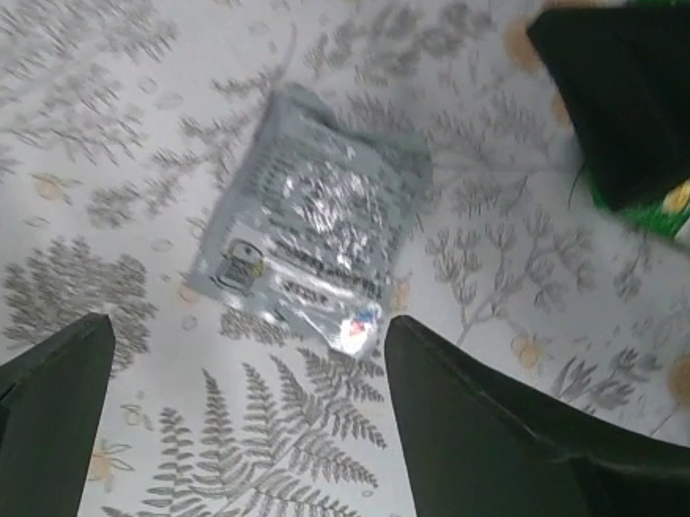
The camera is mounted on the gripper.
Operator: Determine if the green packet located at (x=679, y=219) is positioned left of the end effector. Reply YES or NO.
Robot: NO
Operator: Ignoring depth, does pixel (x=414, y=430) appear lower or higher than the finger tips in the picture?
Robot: lower
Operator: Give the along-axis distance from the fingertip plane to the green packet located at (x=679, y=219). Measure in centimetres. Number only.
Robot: 13.1
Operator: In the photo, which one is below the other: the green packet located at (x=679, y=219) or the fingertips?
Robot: the fingertips
